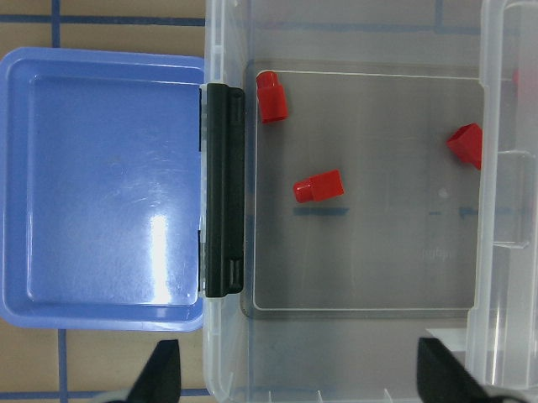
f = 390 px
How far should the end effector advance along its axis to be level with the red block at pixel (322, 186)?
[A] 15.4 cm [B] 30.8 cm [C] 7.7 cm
B
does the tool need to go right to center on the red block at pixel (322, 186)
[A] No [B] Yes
B
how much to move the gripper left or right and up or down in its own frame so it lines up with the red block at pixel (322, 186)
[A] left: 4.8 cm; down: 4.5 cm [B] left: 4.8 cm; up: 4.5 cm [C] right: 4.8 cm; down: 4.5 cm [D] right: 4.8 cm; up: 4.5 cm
D
